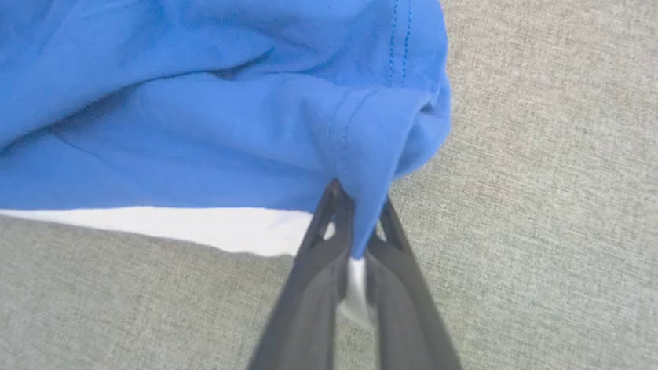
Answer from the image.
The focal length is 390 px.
### i need the depth for the blue garment at pixel (151, 68)
(in centimeters) Answer in JSON.
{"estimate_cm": 12.1}

### Judging from the image, how far is the point at (108, 353) from the blue garment at pixel (151, 68), in centimeters? Answer in JSON.
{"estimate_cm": 10.8}

### For the point at (514, 203) and the point at (356, 204), which is farther from the camera? Answer in JSON.
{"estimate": "point at (514, 203)"}

### Estimate how far from the lens the point at (108, 353) is. (in centimeters) Answer in JSON.
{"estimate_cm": 15.1}

### Give me the depth of the point at (206, 87). (in centimeters) Answer in JSON.
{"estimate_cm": 11.9}

